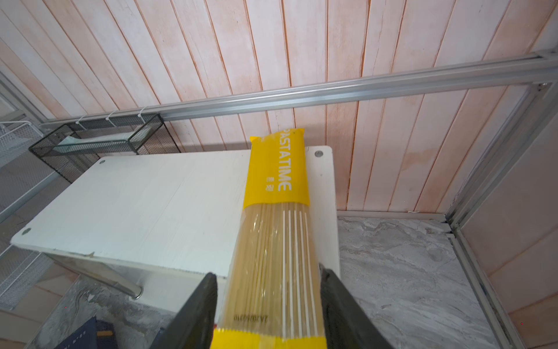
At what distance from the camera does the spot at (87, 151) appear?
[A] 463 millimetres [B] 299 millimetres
A
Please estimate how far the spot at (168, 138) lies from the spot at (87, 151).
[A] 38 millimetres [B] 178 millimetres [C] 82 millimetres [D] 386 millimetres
B
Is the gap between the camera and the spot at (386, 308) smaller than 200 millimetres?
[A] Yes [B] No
B
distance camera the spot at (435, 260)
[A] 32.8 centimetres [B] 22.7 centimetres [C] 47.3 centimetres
C
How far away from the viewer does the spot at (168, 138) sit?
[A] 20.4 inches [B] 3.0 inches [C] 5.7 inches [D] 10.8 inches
A
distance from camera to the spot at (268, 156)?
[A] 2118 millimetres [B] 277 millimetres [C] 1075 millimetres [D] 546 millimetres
B
